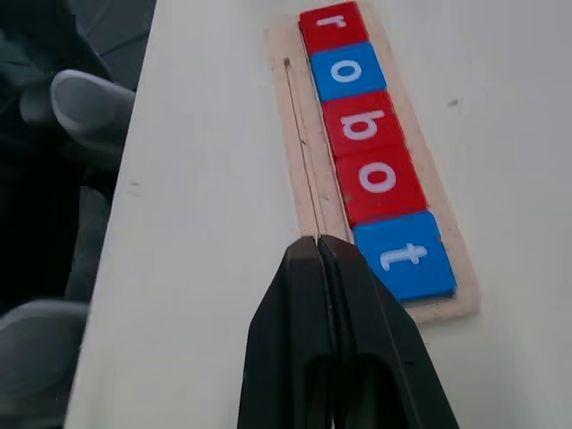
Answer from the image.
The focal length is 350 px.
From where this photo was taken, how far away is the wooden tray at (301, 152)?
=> 16.3 centimetres.
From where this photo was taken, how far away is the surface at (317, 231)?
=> 14.0 centimetres.
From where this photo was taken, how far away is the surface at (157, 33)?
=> 23.6 centimetres.
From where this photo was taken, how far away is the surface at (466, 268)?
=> 13.0 centimetres.
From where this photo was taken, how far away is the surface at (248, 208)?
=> 16.5 centimetres.
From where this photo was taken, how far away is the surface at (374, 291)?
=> 6.9 centimetres.
